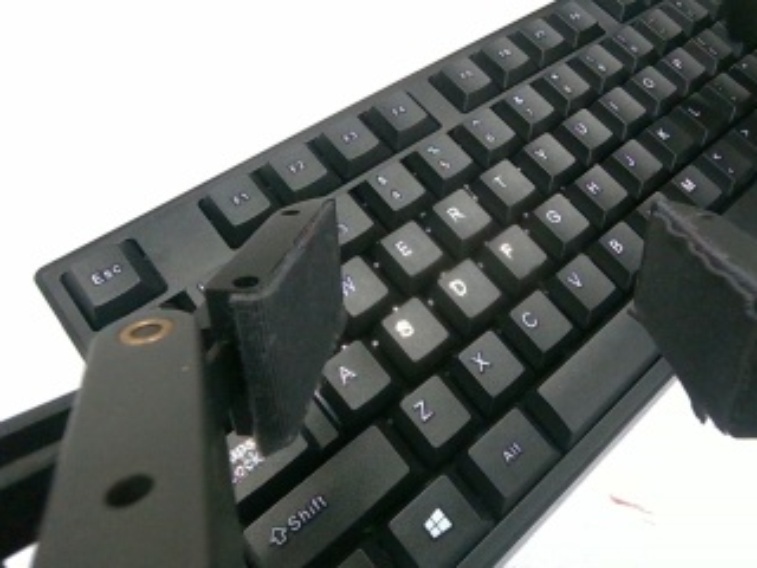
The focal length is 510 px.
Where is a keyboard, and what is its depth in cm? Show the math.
Position in the image: (495, 169)
Endpoints: (443, 59), (632, 420)
Size in the image = sqrt((632 - 443)^2 + (420 - 59)^2) = 407 px
Actual size ≈ 13.2 cm
Distance from the camera = focal length * actual size / size in the image = 510 * 13.2 / 407 = 16.5 cm
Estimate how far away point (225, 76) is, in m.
0.187
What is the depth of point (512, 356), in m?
0.133
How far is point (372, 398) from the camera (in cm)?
12.3
